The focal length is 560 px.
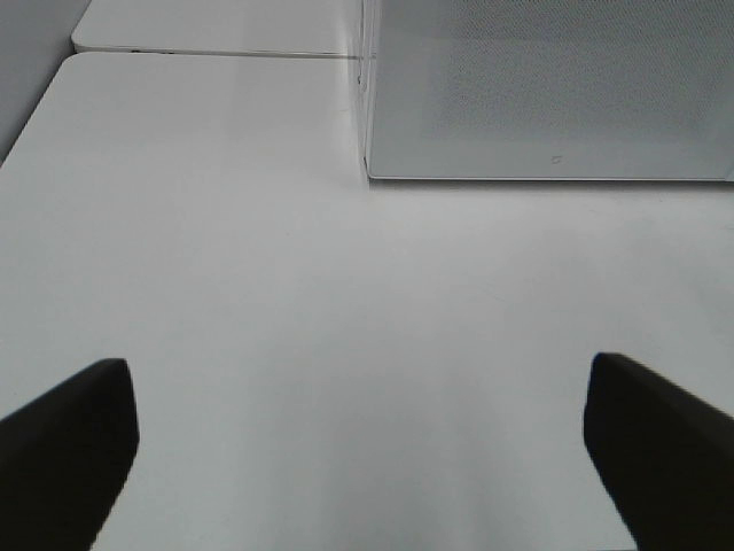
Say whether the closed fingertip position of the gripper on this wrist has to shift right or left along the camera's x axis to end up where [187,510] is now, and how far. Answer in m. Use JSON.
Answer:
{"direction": "left", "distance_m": 0.103}

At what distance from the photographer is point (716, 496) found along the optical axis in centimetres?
8.2

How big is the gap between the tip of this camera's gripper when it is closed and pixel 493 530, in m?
0.25

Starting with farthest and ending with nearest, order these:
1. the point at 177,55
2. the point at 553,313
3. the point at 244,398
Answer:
the point at 177,55 > the point at 553,313 > the point at 244,398

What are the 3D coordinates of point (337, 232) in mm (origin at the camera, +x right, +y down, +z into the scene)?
(-23, -15, 484)

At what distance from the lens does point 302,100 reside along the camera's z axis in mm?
614

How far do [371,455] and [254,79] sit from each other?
448mm

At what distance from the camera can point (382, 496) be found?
1.111ft

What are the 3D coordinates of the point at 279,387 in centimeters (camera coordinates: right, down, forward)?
(-5.8, 9.3, 38.6)

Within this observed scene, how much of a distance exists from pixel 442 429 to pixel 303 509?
0.10m

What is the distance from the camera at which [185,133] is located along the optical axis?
57.5cm

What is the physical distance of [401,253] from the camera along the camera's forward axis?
0.47m

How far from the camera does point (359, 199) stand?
20.16 inches

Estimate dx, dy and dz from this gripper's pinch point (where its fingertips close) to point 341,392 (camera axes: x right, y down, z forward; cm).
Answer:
(-1.6, 6.4, 26.3)

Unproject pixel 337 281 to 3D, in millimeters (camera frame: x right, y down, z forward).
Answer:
(-22, 25, 448)

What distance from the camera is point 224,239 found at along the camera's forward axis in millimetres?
478

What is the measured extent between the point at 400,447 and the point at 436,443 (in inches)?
0.90

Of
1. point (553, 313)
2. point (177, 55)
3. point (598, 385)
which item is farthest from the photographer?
point (177, 55)

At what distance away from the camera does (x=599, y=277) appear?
0.45 m

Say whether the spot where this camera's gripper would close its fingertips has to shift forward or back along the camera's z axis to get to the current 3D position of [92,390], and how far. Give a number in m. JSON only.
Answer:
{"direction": "back", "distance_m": 0.018}

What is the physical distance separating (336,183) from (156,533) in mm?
314

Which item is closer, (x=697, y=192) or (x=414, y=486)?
(x=414, y=486)

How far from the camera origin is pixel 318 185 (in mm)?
523

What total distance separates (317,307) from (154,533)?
179 mm

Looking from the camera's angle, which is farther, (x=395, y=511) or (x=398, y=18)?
(x=398, y=18)

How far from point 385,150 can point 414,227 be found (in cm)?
7.0
